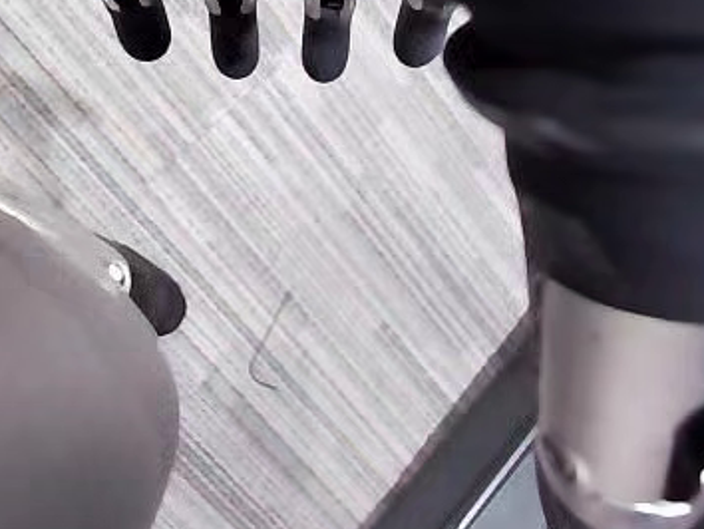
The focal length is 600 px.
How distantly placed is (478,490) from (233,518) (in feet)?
0.83

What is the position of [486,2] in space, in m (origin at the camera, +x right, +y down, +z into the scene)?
(0.014, -0.027, 0.061)

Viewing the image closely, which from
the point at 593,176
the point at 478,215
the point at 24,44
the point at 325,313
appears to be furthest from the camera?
the point at 478,215

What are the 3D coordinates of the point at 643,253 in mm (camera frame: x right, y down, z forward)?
(32, -1, 69)

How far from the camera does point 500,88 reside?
0.07m

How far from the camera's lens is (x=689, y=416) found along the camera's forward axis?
0.273 feet

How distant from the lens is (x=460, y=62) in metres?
0.07

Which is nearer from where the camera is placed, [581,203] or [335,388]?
[581,203]

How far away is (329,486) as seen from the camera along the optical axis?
700mm

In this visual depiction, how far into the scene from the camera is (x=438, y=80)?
0.76 meters

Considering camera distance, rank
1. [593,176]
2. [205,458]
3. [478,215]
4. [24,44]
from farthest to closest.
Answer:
[478,215] → [205,458] → [24,44] → [593,176]

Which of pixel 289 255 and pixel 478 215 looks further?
pixel 478 215

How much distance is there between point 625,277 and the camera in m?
0.07

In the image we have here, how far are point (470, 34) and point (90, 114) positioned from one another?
0.57 metres

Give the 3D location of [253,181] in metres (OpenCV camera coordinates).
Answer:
(-0.106, -0.090, 0.644)

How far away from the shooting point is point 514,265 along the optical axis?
2.694 ft

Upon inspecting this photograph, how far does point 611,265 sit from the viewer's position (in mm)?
72

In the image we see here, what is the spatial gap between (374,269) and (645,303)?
0.65 m

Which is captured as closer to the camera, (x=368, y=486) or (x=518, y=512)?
(x=518, y=512)

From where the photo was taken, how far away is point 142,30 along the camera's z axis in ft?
0.53

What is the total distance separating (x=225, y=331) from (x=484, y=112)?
0.59 m

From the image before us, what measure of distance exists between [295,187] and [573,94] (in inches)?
24.25

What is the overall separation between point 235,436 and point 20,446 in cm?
52.4
